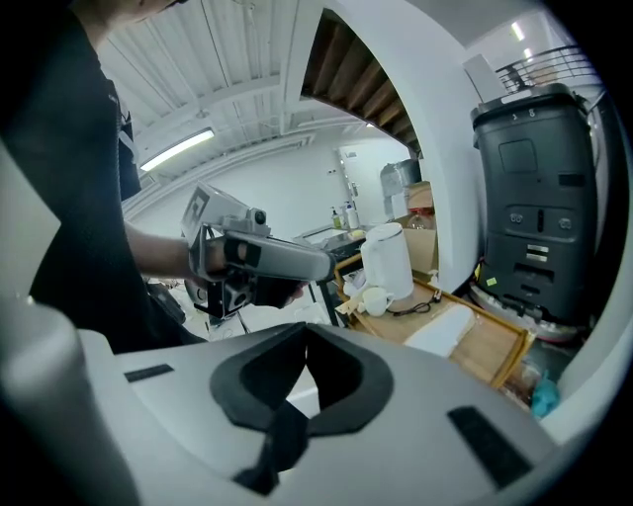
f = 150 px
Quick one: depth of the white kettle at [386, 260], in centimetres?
~47.8 centimetres

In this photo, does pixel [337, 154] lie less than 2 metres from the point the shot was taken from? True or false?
false

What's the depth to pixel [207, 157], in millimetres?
~2455 millimetres

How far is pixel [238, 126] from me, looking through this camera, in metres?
~1.903 metres

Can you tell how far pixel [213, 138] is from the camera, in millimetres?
~2010 millimetres

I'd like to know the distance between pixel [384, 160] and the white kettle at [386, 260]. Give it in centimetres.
~386.8 centimetres

